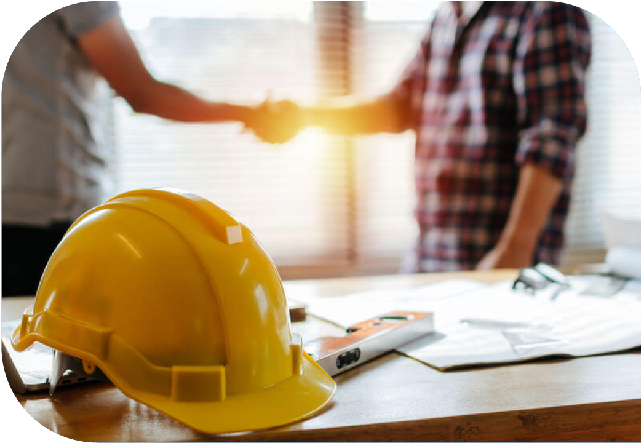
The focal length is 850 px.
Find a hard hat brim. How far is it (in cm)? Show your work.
Position in the image: (229, 408)
Edges: (14, 347), (326, 403)
Apparent size = sqrt((326 - 14)^2 + (403 - 347)^2) = 317 px
Physical size: about 25.7 cm
Distance from the camera = focal length * physical size / apparent size = 850 * 25.7 / 317 = 68.9 cm
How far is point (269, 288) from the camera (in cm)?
71.2
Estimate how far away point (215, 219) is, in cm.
70.9
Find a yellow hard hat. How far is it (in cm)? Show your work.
Position in the image: (178, 315)
Edges: (60, 243), (324, 405)
Apparent size = sqrt((324 - 60)^2 + (405 - 243)^2) = 310 px
Physical size: about 25.3 cm
Distance from the camera = focal length * physical size / apparent size = 850 * 25.3 / 310 = 69.4 cm
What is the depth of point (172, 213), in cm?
71.0
